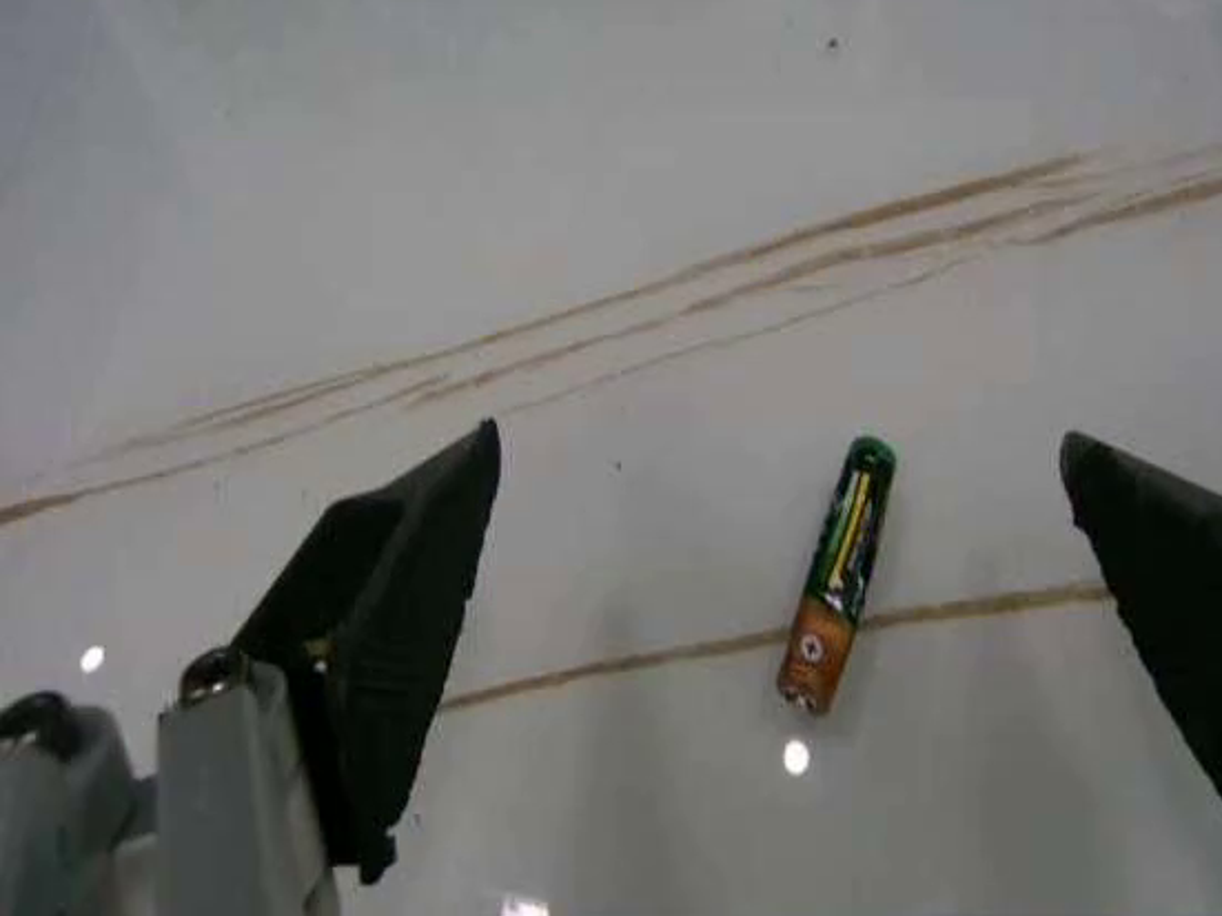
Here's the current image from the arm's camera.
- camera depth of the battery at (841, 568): 136 millimeters
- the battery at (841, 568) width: 11 millimeters
